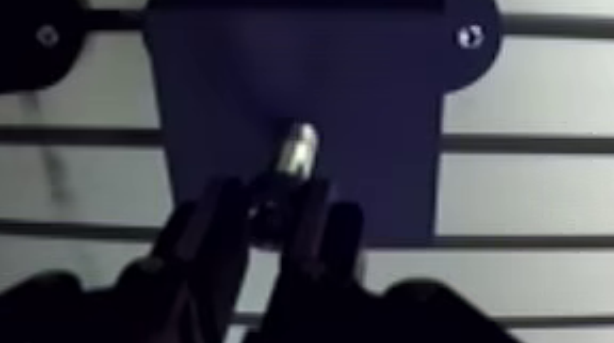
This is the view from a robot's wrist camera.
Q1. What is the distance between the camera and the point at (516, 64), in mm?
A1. 274 mm.

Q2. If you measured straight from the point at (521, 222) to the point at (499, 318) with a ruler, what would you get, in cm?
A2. 6.4 cm.

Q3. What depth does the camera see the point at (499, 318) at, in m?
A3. 0.362 m.

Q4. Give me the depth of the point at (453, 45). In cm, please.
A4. 25.9 cm.

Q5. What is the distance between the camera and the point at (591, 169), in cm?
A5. 30.0 cm.

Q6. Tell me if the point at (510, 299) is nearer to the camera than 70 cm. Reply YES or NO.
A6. YES.

